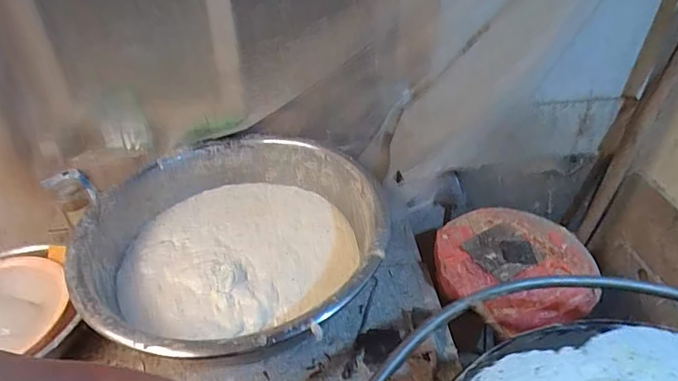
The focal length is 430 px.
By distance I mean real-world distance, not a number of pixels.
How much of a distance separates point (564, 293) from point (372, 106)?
576 mm

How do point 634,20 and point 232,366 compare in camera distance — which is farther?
point 634,20

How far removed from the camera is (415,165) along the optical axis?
39.12 inches

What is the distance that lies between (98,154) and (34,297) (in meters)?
0.391

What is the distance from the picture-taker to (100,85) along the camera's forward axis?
41.51 inches

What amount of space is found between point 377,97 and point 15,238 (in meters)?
1.029

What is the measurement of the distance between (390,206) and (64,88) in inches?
33.16

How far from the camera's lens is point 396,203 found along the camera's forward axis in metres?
1.055

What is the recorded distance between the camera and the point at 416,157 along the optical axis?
3.310 ft

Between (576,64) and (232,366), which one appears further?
(576,64)

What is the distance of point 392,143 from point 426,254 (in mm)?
328

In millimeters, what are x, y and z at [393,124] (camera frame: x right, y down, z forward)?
(133, -160, 1045)

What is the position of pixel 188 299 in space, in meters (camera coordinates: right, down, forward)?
(-0.286, 0.208, 0.819)

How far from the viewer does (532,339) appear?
58.5 centimetres

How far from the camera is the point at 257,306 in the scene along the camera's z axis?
80.3 centimetres

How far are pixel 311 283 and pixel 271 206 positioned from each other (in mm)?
254

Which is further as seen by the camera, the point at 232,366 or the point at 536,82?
the point at 536,82

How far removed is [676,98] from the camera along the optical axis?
1.001 m

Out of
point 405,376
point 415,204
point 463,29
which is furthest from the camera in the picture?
point 415,204

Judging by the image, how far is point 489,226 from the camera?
97.0cm

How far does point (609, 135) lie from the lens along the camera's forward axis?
113.0 cm

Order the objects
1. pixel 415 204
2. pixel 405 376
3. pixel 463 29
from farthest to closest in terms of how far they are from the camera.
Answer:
pixel 415 204 → pixel 463 29 → pixel 405 376

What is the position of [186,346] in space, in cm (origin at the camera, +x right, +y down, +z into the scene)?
(-22.4, 22.9, 63.2)
